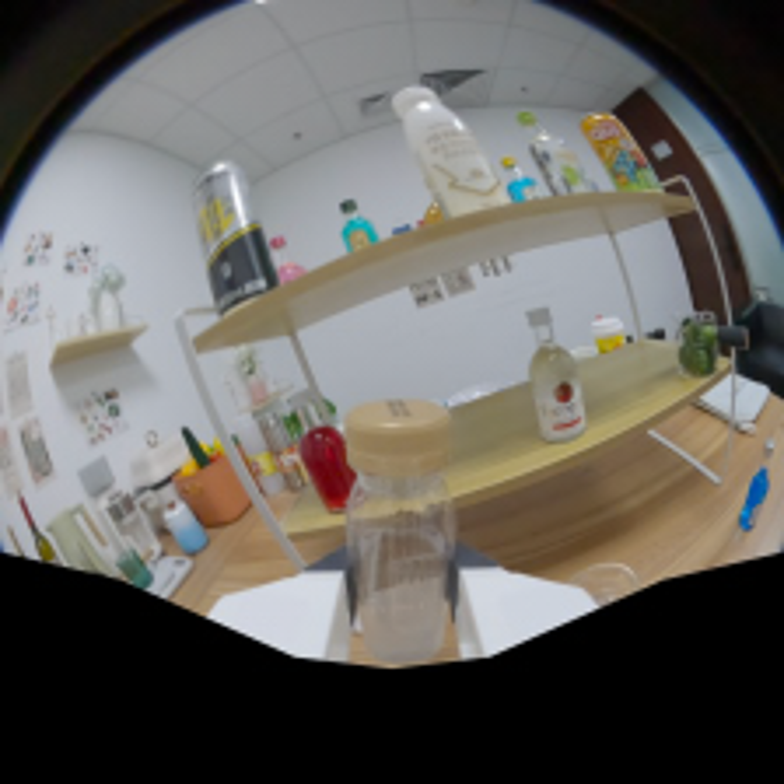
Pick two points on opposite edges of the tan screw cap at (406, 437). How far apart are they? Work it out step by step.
True span ≈ 3.1 cm
Edge pixels: (344, 437), (449, 437)
Apparent span = 449 − 344 = 105 px
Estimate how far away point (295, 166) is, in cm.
174.5
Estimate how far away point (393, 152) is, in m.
1.673
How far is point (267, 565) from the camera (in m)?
0.426
